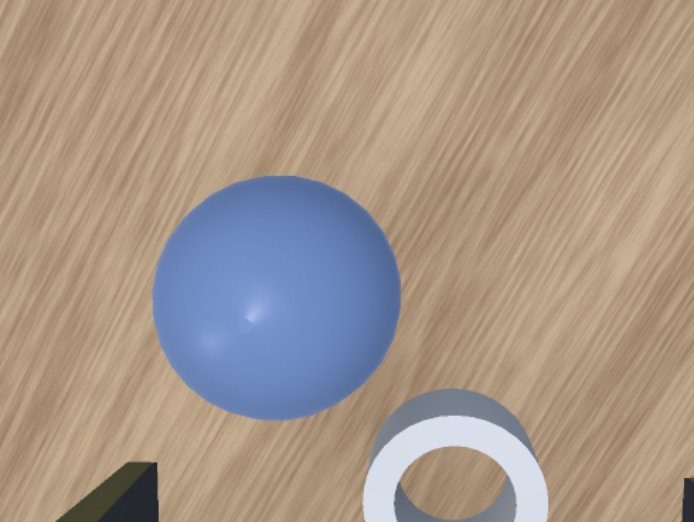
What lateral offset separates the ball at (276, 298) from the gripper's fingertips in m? 0.027 m left
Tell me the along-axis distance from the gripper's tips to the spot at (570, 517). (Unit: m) 0.053 m
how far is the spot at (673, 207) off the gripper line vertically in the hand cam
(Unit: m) 0.059 m up
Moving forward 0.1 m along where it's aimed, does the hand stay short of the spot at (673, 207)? no
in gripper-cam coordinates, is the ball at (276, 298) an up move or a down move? up
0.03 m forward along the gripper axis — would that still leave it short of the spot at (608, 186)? yes
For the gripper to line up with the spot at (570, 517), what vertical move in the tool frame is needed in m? 0.032 m down
